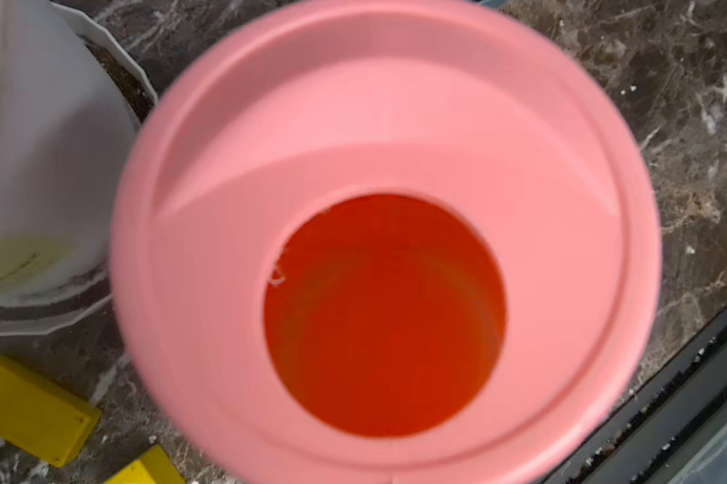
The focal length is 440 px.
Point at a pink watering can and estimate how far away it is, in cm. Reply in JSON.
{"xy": [437, 159], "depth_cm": 7.0}
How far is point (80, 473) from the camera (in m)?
0.239
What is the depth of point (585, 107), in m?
0.068
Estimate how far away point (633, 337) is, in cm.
6.4
